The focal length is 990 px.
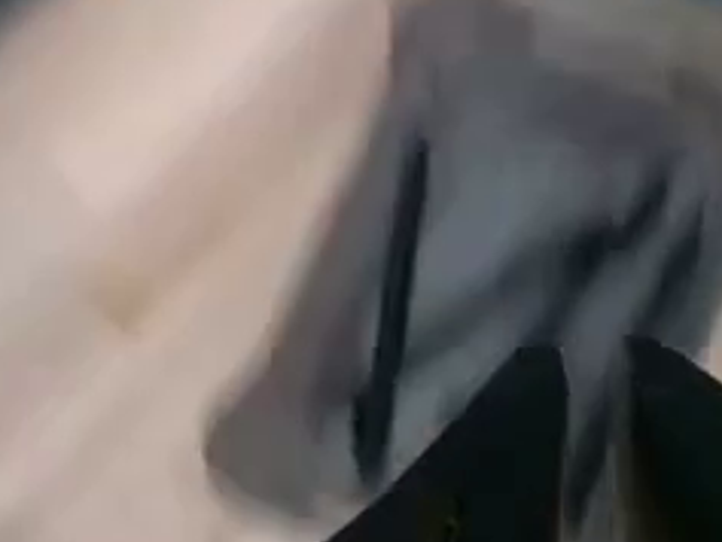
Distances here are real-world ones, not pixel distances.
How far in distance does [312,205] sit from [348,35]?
72 mm

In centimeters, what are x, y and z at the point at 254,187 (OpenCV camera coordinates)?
(-4.2, -3.5, 40.9)

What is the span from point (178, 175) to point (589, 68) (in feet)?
0.568

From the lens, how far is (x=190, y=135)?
16.34 inches

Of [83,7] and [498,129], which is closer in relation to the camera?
[498,129]

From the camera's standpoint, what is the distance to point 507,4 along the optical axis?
0.392m

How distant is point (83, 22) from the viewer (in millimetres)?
426

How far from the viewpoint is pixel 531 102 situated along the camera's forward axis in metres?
0.388

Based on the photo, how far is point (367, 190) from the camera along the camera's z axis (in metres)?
0.399

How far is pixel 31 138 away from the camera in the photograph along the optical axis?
42.8cm

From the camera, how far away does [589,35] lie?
38.5 cm

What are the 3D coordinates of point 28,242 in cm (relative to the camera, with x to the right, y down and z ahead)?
(-13.5, -1.3, 42.6)

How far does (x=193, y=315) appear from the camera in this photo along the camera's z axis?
0.411 metres

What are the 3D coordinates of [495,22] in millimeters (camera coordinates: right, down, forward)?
(55, -101, 393)

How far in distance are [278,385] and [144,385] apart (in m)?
0.055

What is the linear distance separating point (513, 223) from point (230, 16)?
0.147m

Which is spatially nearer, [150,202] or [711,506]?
[711,506]

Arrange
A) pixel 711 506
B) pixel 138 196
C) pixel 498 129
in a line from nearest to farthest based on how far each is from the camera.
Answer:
pixel 711 506 < pixel 498 129 < pixel 138 196

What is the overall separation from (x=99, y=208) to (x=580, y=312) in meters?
0.201

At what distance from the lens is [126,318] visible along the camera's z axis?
41.6 centimetres

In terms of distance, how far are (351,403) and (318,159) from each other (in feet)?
0.324

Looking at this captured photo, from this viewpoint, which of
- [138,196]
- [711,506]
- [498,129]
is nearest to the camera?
[711,506]
